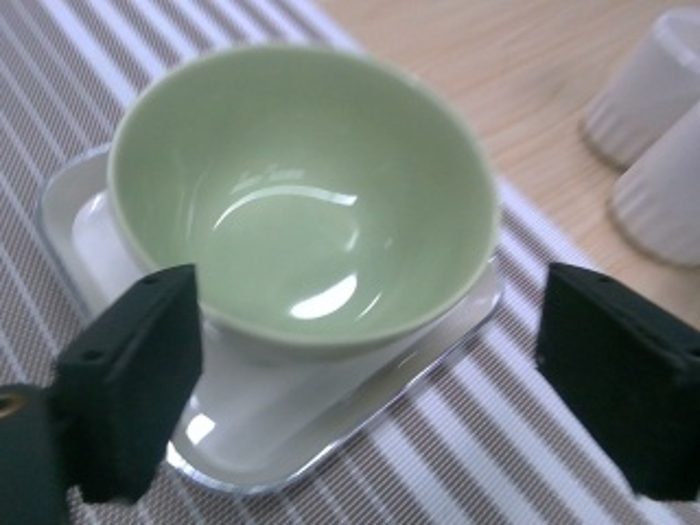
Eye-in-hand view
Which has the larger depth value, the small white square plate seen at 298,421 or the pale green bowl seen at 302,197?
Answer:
the pale green bowl
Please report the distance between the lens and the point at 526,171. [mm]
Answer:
275 mm
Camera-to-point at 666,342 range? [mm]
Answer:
70 mm
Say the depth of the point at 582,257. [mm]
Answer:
250 mm
